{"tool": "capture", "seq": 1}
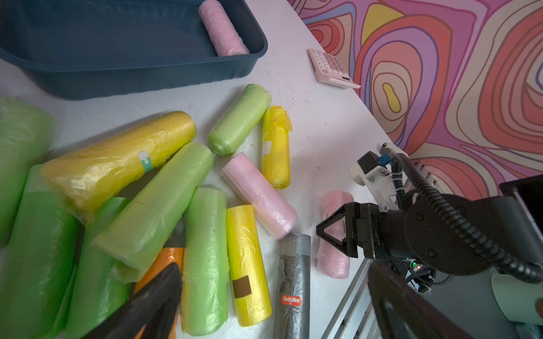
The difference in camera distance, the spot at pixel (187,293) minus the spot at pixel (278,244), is -4.1 inches.
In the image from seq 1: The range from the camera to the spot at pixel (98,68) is 8.4 inches.
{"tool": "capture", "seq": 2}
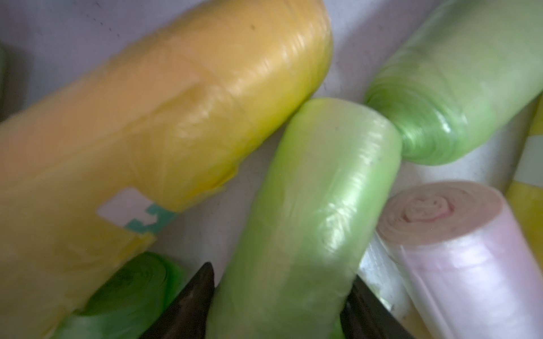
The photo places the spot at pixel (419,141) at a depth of 2.9 inches.
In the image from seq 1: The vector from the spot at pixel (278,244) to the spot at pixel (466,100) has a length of 22.4 inches.
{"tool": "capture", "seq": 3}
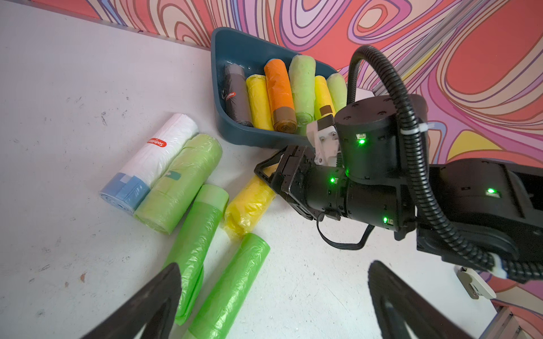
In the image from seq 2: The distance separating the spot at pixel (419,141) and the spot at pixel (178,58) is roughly 3.5 inches.
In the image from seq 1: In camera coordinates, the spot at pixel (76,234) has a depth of 7.6 inches.
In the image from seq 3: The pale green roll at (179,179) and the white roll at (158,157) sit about 1.7 inches from each other.
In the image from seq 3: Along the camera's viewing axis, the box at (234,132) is 12.2 inches out.
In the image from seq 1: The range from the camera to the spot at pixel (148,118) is 11.4 inches.
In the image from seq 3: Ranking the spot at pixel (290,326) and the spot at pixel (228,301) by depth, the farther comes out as the spot at pixel (290,326).
